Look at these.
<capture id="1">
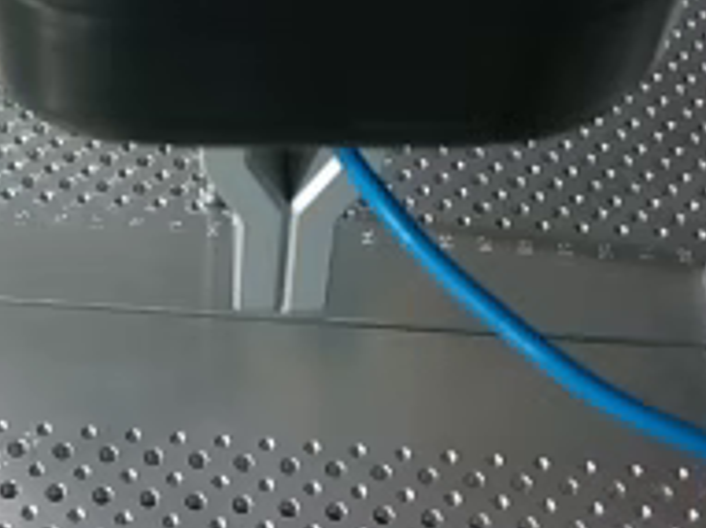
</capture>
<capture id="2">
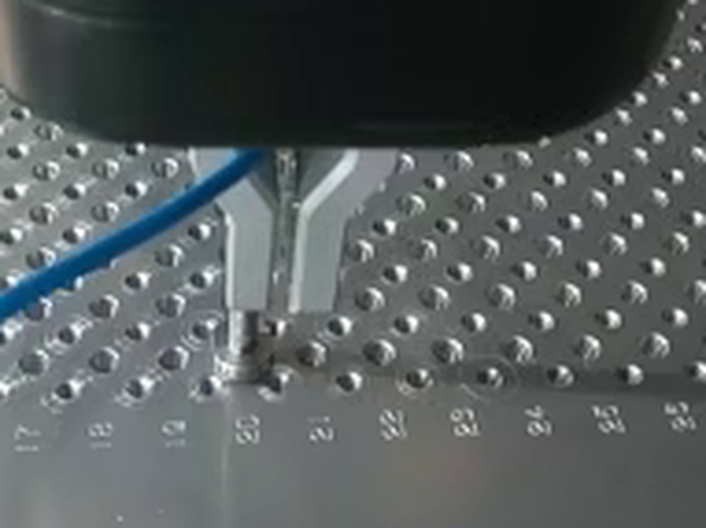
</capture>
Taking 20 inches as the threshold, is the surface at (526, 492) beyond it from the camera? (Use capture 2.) no
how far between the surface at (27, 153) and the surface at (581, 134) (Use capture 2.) 7.6 inches
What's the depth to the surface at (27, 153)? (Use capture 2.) 14.5 inches
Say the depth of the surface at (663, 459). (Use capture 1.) 20.5 inches
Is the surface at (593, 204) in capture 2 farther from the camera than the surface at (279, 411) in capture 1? no
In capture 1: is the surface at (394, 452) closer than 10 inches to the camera no
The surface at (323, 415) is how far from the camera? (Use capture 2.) 12.3 inches
